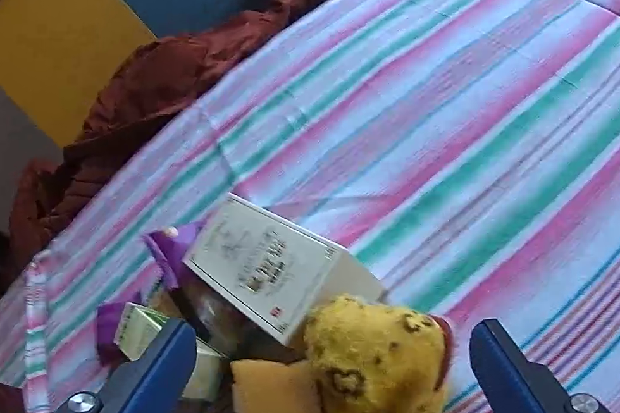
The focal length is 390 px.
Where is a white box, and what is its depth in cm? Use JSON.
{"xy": [271, 271], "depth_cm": 18.4}
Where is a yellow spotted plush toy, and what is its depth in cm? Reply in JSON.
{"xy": [379, 379], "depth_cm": 12.6}
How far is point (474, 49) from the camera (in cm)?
26.5
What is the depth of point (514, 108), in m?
0.225
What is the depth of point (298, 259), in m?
0.180
